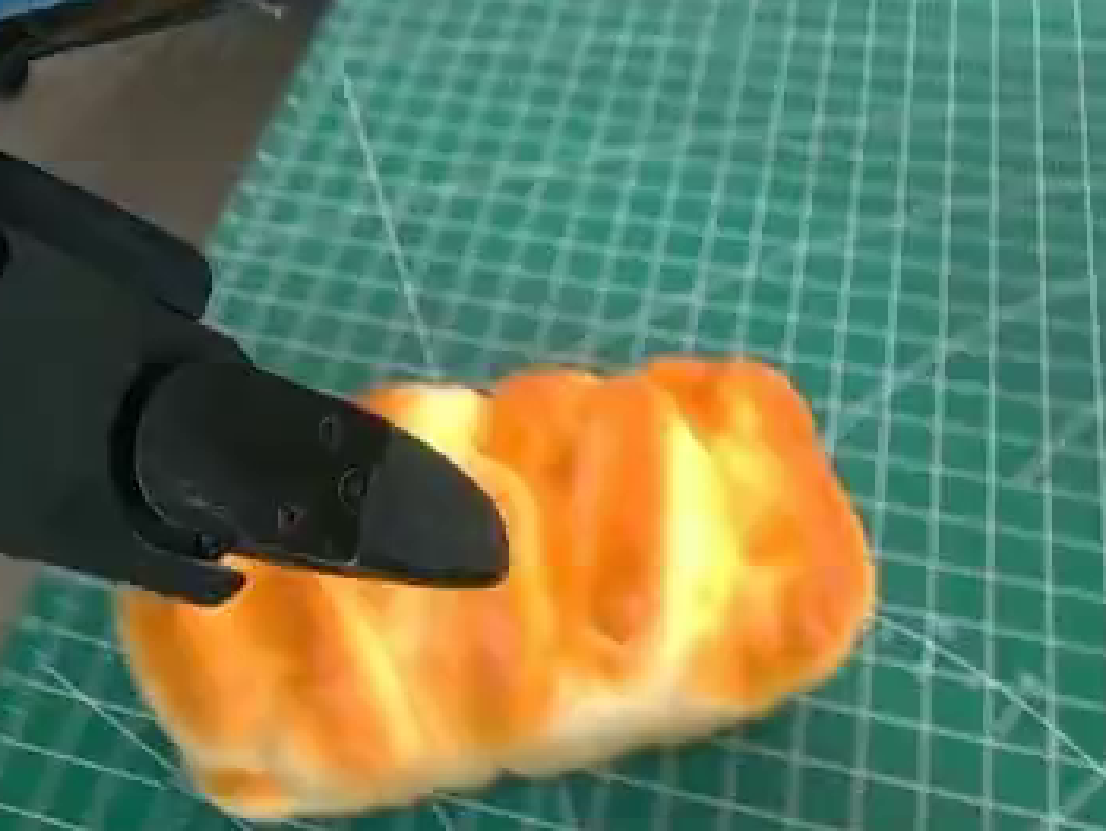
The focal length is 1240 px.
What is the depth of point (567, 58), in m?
0.312
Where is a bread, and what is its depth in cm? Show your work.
Location: (687, 586)
Edges: (126, 650), (847, 503)
Size in pixels = √((847 - 126)² + (650 - 503)²) = 736 px
Real size ≈ 11.1 cm
Depth = focal length × real size / size in pixels = 1240 × 11.1 / 736 = 18.7 cm
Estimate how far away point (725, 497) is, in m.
0.189
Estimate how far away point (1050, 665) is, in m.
0.208
